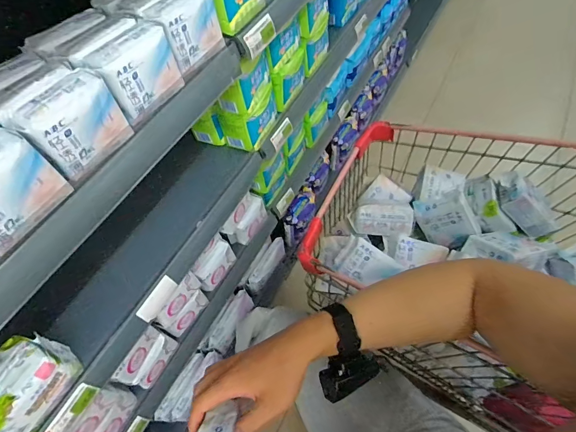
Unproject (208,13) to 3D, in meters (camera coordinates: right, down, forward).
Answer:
(-0.111, -0.285, 0.485)

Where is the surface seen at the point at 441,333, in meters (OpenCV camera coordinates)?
(0.181, 0.139, 0.407)

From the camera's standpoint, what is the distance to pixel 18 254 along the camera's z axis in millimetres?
376

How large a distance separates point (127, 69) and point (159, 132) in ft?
0.311

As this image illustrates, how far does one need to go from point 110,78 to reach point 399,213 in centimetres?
48.4

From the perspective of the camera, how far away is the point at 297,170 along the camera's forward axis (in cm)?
103.5

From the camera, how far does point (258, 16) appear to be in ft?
1.903

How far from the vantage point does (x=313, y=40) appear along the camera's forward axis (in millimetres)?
804

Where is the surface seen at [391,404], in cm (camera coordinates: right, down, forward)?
(17.2, 31.4, 57.5)

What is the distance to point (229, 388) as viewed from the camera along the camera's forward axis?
382 mm

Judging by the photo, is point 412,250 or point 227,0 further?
point 412,250

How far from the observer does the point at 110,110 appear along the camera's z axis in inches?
15.79

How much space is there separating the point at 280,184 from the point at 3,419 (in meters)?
0.715

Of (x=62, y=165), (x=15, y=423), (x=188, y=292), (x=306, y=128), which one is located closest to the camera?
(x=62, y=165)

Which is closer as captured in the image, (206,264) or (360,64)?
(206,264)

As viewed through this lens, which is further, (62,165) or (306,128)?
(306,128)

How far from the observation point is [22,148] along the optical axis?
335 mm

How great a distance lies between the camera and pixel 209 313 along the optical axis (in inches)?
33.70

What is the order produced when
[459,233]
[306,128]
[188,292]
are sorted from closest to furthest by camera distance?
[459,233] → [188,292] → [306,128]

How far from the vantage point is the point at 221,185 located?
689 millimetres

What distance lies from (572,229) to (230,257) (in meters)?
0.724

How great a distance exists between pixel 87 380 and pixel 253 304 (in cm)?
55.6

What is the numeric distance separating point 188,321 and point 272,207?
0.367m
